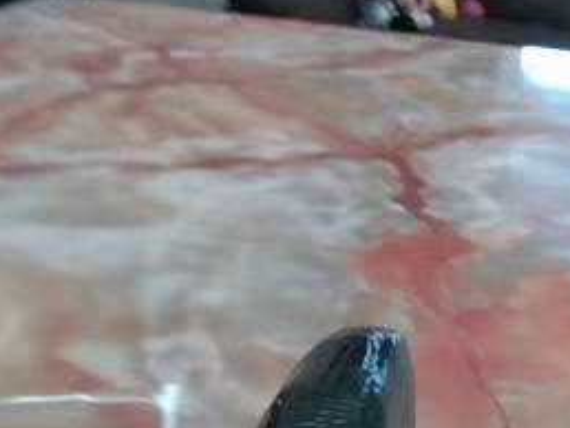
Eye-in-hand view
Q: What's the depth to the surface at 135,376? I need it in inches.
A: It's roughly 11.9 inches from the lens.
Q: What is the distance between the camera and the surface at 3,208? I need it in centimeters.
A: Depth: 42.4 centimeters.
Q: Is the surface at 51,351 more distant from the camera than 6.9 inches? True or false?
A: True.
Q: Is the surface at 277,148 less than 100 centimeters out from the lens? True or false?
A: True.
